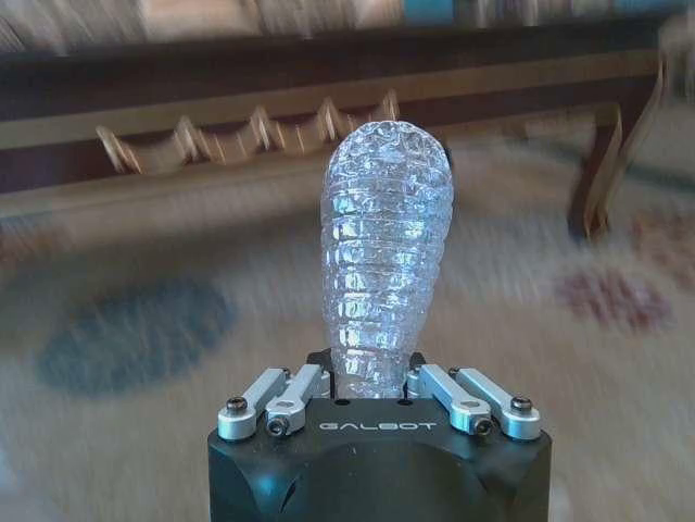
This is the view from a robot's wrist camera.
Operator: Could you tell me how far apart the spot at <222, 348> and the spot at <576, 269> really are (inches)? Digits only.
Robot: 32.3
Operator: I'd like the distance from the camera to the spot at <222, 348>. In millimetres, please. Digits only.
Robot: 815
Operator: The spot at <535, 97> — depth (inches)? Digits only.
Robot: 31.5
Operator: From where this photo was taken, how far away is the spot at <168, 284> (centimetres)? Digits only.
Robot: 105.2
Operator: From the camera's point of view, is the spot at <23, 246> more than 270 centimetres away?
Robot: no
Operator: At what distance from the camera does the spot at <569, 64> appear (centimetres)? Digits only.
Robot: 78.8
